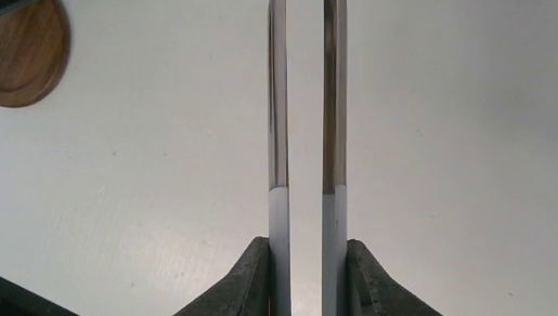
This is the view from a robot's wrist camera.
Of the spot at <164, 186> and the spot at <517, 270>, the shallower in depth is the spot at <517, 270>.
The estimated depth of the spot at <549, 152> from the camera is 10 inches.
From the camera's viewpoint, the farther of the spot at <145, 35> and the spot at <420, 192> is the spot at <145, 35>.
